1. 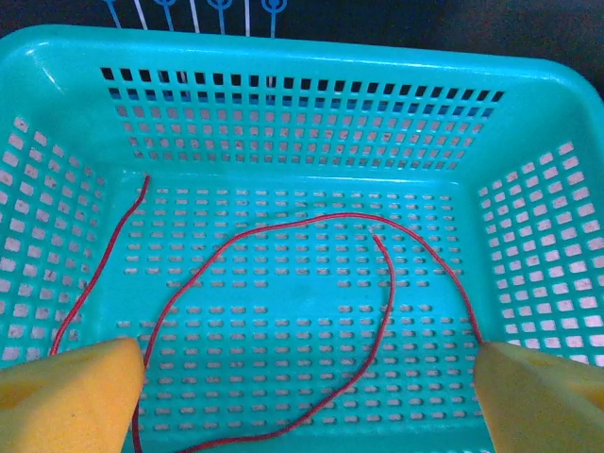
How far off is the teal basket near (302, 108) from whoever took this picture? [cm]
~24.0 cm
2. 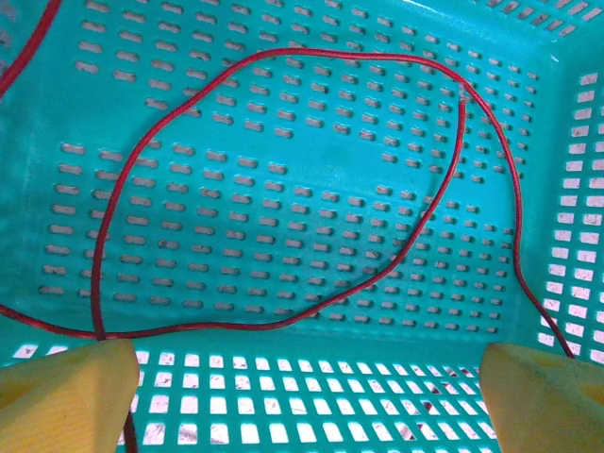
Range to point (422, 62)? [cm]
~19.6 cm
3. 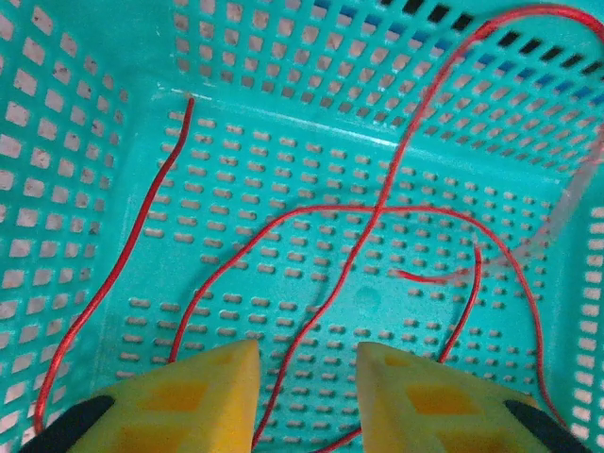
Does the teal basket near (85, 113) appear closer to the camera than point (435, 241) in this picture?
yes
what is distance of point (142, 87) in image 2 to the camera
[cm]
~16.4 cm
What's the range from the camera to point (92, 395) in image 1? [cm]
~7.5 cm
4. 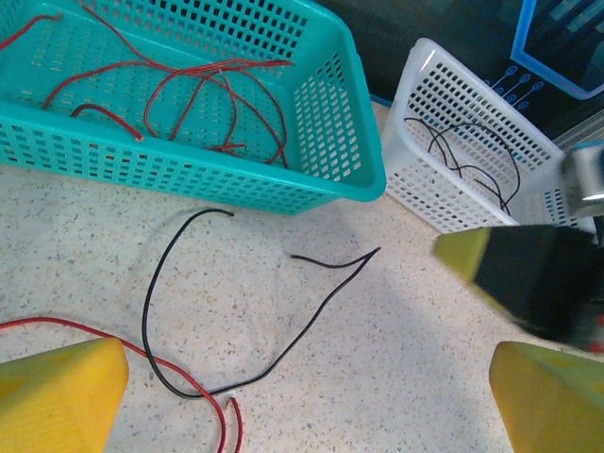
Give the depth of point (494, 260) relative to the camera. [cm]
~21.2 cm
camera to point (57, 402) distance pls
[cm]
~7.0 cm
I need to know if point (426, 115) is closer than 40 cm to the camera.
no
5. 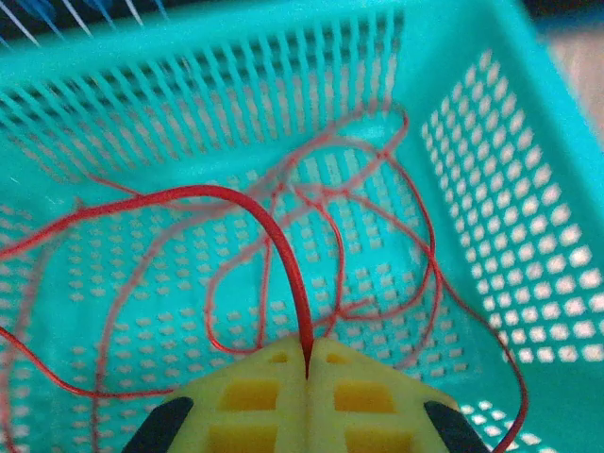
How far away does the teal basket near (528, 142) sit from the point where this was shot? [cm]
~18.4 cm
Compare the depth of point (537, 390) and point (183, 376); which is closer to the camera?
point (537, 390)
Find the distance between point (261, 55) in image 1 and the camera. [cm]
~20.6 cm
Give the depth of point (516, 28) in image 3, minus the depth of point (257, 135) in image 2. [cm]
-4.1 cm
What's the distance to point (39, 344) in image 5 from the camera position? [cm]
~23.5 cm
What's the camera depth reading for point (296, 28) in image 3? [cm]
~15.0 cm
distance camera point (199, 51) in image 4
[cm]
~42.4 cm
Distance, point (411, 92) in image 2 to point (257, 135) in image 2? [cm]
~9.0 cm
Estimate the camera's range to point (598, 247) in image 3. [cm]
~23.0 cm
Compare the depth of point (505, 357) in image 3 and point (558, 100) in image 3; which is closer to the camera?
point (558, 100) in image 3
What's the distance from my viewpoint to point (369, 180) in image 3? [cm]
~21.5 cm
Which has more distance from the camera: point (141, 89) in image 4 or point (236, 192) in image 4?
point (141, 89) in image 4
